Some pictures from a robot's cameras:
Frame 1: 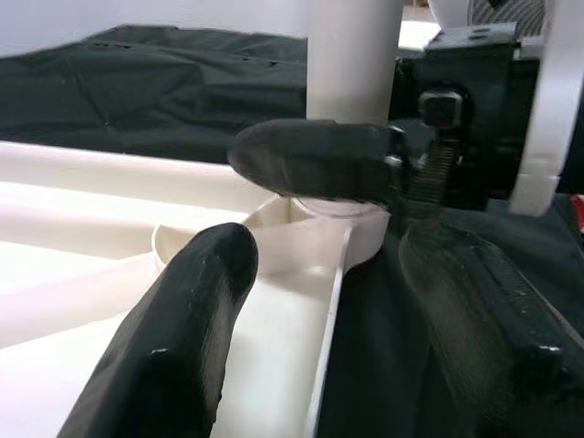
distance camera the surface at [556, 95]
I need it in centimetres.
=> 9.6 cm
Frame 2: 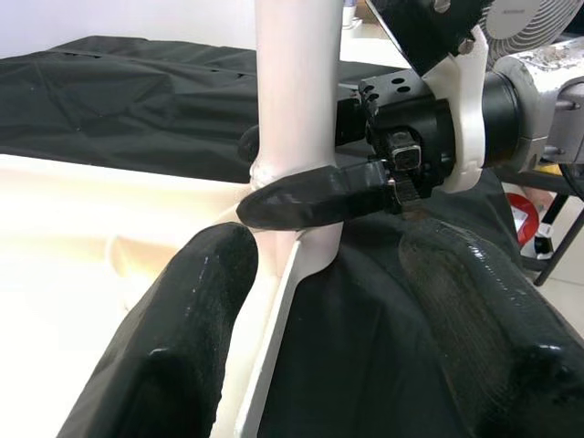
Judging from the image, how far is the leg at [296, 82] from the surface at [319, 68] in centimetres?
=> 1.2 cm
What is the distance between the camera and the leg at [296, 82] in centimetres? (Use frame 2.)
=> 16.8 cm
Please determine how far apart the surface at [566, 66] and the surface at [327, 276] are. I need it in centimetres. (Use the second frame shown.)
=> 15.8 cm
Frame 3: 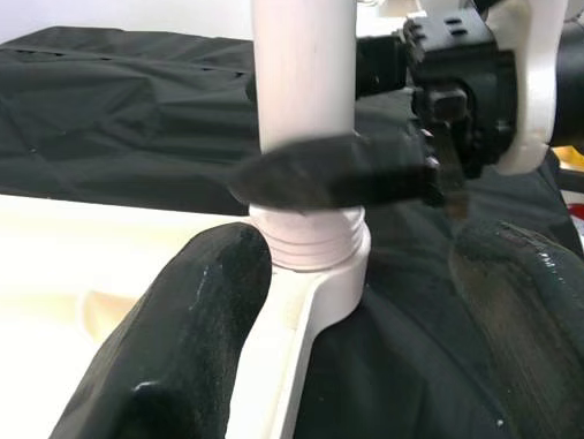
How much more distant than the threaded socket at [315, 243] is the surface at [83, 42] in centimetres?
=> 32.4 cm
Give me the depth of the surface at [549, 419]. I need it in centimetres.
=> 6.2 cm
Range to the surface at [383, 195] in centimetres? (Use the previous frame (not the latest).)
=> 16.8 cm
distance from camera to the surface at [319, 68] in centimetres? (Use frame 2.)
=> 16.8 cm
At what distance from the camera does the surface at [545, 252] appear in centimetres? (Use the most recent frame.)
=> 7.2 cm
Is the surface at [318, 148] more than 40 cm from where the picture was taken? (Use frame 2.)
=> no
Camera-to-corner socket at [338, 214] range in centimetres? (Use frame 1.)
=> 17.5 cm
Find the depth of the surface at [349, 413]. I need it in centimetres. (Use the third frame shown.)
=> 18.8 cm
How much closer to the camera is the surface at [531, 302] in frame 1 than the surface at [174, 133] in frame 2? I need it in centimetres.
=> 30.0 cm
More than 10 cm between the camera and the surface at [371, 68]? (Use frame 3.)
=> yes
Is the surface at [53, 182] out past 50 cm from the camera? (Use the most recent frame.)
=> no
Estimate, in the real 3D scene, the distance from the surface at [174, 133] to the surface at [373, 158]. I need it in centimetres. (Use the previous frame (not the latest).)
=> 23.8 cm
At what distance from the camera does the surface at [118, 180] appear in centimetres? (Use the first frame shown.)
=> 21.8 cm
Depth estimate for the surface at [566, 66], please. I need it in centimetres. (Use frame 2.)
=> 16.4 cm
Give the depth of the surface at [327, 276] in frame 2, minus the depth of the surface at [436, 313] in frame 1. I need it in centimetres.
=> 15.3 cm
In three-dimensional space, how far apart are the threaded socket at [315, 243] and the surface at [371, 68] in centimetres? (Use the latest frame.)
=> 7.9 cm
